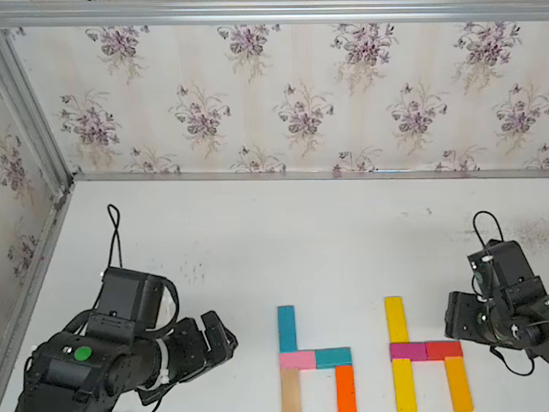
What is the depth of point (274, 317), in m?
1.007
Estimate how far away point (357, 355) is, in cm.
95.7
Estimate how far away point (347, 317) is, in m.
1.006
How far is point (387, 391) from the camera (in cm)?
92.1
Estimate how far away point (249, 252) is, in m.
1.093
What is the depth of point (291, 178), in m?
1.255
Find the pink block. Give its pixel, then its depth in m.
(306, 360), 0.940 m
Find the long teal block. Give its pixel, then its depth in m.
(286, 316), 0.999 m
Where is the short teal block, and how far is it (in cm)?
(324, 358), 94.3 cm
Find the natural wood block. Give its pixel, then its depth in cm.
(290, 388), 91.5 cm
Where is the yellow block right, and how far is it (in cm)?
(405, 394), 91.7 cm
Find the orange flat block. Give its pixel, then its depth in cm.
(344, 377), 92.5 cm
